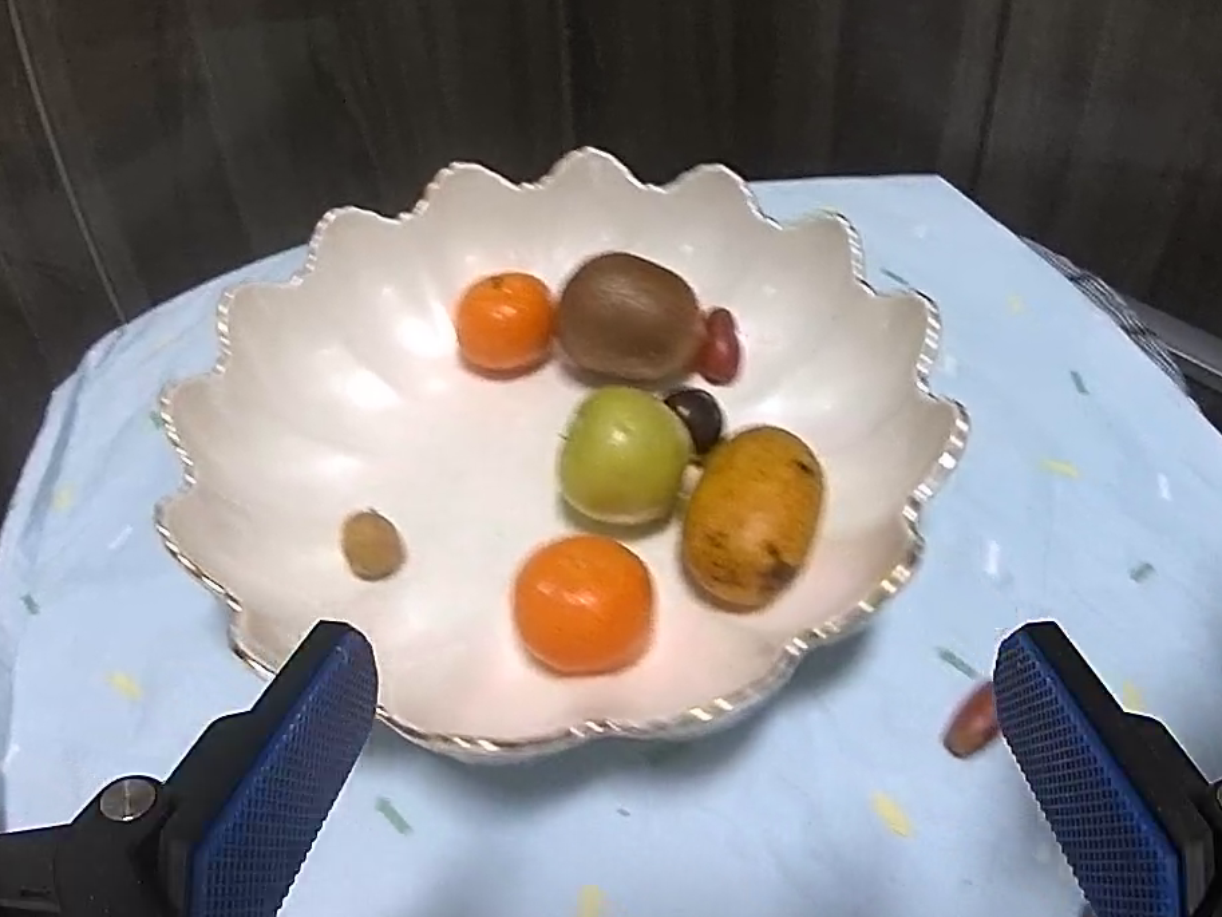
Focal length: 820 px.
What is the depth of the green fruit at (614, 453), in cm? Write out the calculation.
Real span ≈ 4.2 cm
Edges: (563, 436), (681, 477)
Apparent span = √((681 − 563)² + (477 − 436)²) = 125 px
Depth = focal length × real span ÷ apparent span = 820 × 4.2 ÷ 125 = 27.6 cm
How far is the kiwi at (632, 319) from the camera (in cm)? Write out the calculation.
Real span ≈ 6.0 cm
Edges: (560, 303), (704, 335)
Apparent span = √((704 − 560)² + (335 − 303)²) = 148 px
Depth = focal length × real span ÷ apparent span = 820 × 6.0 ÷ 148 = 33.2 cm
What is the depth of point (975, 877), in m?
0.20
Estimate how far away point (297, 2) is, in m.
0.46
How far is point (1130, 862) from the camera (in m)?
0.07
